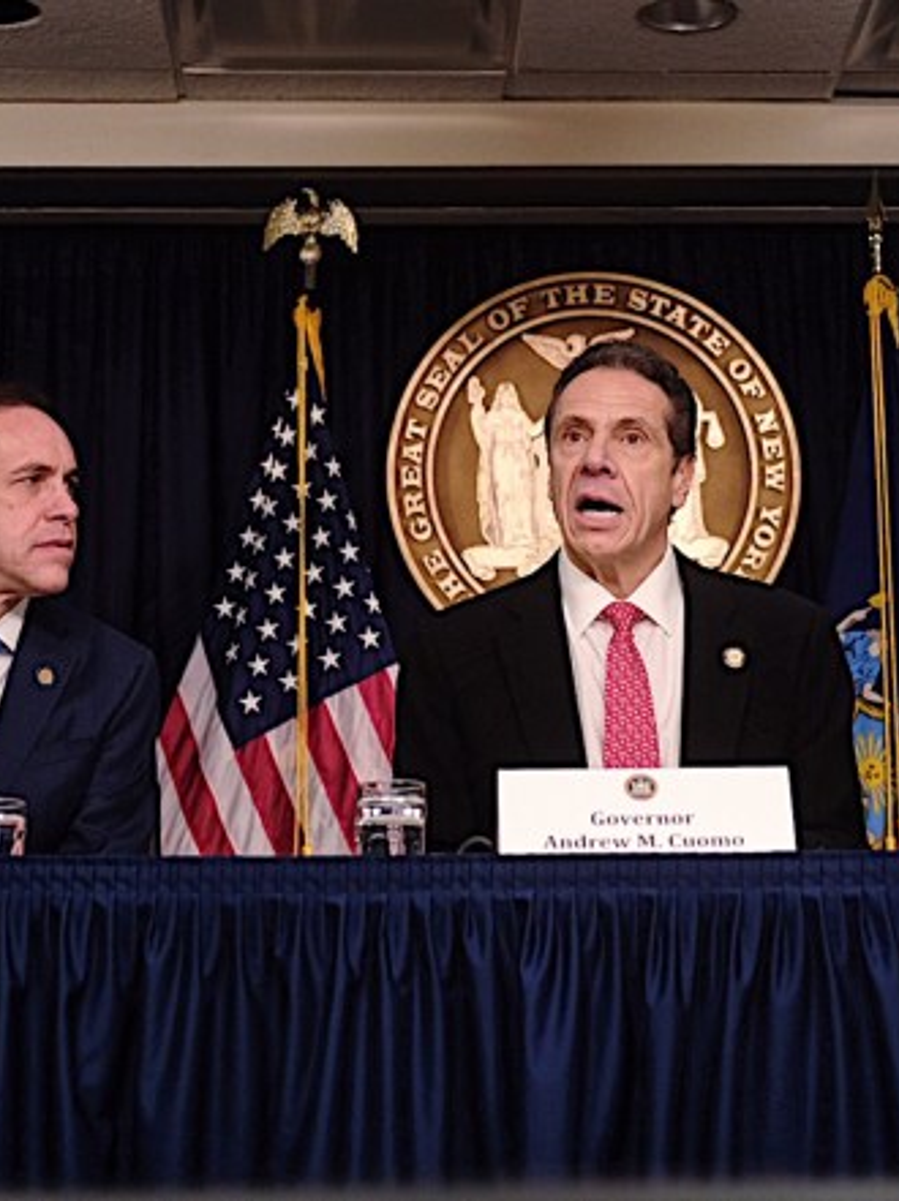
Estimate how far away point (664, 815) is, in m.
2.965
